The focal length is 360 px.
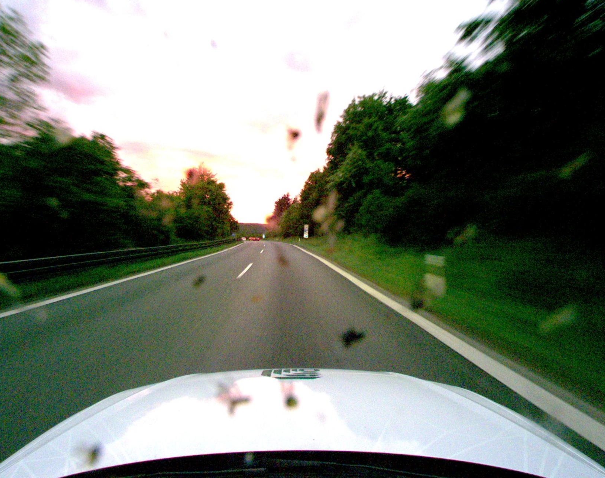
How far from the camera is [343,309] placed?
7.25 metres

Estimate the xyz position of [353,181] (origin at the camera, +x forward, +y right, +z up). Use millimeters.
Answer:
(39197, 5493, 6126)

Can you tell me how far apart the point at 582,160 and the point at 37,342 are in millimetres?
10855

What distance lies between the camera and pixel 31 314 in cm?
703

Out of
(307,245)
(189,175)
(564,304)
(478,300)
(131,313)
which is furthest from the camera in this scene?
(189,175)

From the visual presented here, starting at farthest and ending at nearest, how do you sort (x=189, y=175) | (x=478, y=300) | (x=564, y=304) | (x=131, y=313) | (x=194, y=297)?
(x=189, y=175) → (x=194, y=297) → (x=131, y=313) → (x=478, y=300) → (x=564, y=304)

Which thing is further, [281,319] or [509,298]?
[509,298]

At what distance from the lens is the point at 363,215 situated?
29.8m

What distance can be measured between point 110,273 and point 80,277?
1720 mm

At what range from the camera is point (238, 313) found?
6.93 metres

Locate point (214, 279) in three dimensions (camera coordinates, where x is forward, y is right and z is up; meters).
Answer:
(12.23, -3.06, -1.38)

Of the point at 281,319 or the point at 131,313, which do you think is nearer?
the point at 281,319

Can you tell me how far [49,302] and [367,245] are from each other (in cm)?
1719

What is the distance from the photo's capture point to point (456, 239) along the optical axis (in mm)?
14065

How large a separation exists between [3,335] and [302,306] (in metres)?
5.20

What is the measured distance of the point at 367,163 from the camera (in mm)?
37955

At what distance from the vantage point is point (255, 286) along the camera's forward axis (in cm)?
1064

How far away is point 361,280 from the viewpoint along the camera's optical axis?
11.6 meters

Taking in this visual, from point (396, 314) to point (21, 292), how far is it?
8614 mm

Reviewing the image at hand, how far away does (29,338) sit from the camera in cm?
527

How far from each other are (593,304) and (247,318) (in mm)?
5493

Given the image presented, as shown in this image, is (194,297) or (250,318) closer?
(250,318)

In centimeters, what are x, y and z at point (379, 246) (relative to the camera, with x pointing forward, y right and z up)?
(2007, 418, -42)
